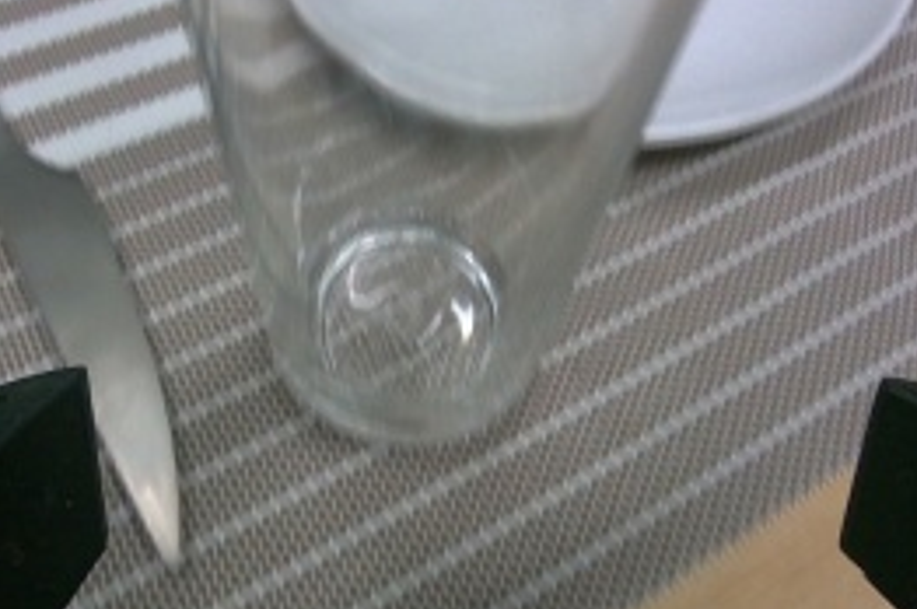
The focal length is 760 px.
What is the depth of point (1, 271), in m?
0.17
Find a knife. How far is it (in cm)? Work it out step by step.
Pixel: (43, 208)
Opposite edges: (14, 263), (102, 221)
Span in pixels = √((102 - 14)² + (263 - 221)²) = 98 px
Real span ≈ 2.1 cm
Distance from the camera = focal length × real span / span in pixels = 760 × 2.1 / 98 = 16.3 cm
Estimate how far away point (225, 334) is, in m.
0.16
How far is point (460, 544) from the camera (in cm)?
14.5
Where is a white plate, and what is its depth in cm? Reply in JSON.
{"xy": [796, 26], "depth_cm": 20.2}
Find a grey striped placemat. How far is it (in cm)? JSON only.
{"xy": [869, 243], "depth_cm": 18.0}
